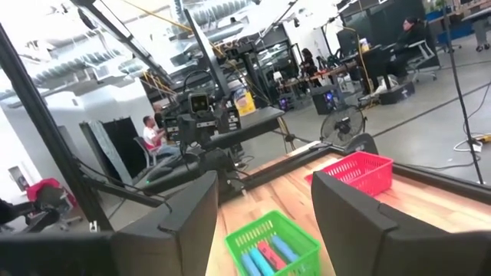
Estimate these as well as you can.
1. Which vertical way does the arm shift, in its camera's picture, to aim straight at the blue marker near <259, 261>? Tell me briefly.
Direction: down.
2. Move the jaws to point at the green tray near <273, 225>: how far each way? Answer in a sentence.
I'd say 5 cm right and 26 cm down.
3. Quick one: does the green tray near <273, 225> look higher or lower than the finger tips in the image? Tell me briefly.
The green tray near <273, 225> is lower in the image.
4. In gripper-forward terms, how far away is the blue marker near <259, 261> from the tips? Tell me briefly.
Roughly 22 cm ahead of the tips.
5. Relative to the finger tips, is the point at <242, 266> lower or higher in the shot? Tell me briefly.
In the shot, the point at <242, 266> appears lower than the finger tips.
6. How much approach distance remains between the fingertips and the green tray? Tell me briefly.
Still 28 cm.
